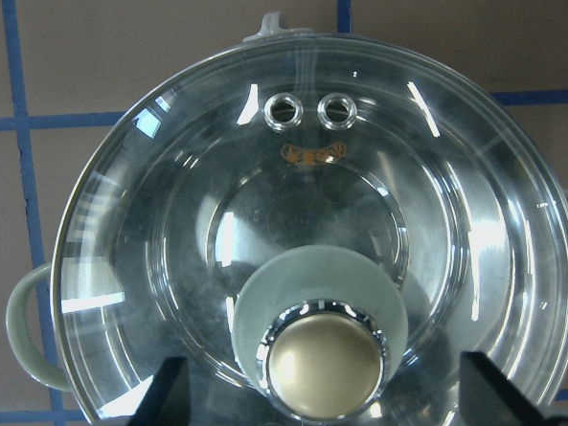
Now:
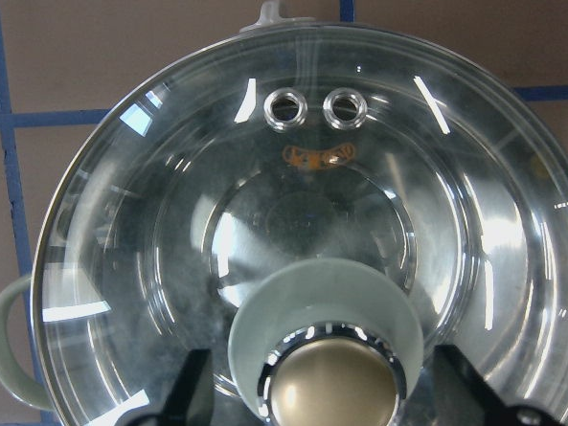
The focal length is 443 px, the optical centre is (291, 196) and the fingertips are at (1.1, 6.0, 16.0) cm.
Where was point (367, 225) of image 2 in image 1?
[362, 221]
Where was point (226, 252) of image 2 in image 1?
[229, 246]
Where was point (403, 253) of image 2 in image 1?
[397, 247]
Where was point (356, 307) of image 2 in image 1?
[347, 288]
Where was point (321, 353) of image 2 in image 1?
[314, 327]
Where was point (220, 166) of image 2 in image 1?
[225, 163]
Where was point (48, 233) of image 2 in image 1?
[66, 229]
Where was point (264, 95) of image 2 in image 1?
[265, 99]
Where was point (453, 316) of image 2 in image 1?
[444, 307]
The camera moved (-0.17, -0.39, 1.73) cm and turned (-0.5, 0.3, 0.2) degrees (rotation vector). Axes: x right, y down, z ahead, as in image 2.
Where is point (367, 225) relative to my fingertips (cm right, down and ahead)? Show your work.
Match in image 1: (362, 221)
Lens distortion: small
Corrected for the turn = (362, 221) rotated by (0.5, -0.3, -0.2) degrees = (360, 217)
Parallax in y = 217 − 225 = -8 px, too small to triangulate
Depth ≈ 25.7 cm
Right of the camera = (x − centre x) × depth / focal length = (367 − 291) × 25.7 / 443 = 4.4 cm
Down from the camera = (y − centre y) × depth / focal length = (225 − 196) × 25.7 / 443 = 1.7 cm
Offset = (right, down, depth) − fingertips = (4.4, 1.7, 25.7) − (1.1, 6.0, 16.0) = (3.3, -4.3, 9.7) cm
Would the fingertips close on that exact spot? no
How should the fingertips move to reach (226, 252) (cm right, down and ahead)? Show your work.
Match in image 1: (229, 246)
Lens distortion: small, but the parallax is too slight for a reliable depth
Depth ≈ 25.4 cm
Right of the camera = (x − centre x) × depth / focal length = (226 − 291) × 25.4 / 443 = -3.7 cm
Down from the camera = (y − centre y) × depth / focal length = (252 − 196) × 25.4 / 443 = 3.2 cm
Offset = (right, down, depth) − fingertips = (-3.7, 3.2, 25.4) − (1.1, 6.0, 16.0) = (-4.8, -2.8, 9.4) cm
Would the fingertips close on that exact spot? no
